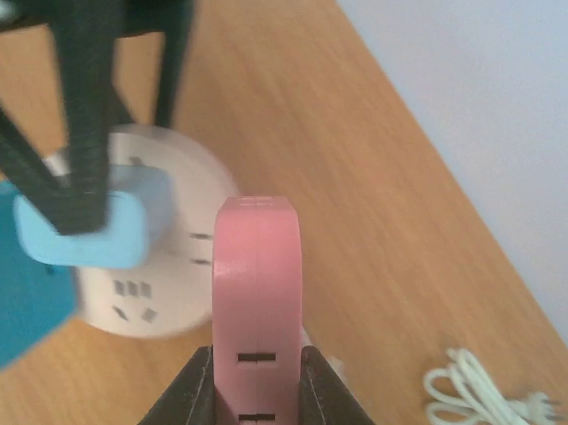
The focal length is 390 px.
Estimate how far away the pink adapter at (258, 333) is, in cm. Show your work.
Actual size ≈ 1.6 cm
Edges: (213, 333), (301, 333)
Size in the image = 301 - 213 = 88 px
Distance from the camera = focal length * actual size / size in the image = 390 * 1.6 / 88 = 7.1 cm
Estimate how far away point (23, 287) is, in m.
0.147
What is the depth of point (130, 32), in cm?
16.4
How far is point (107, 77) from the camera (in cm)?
10.1
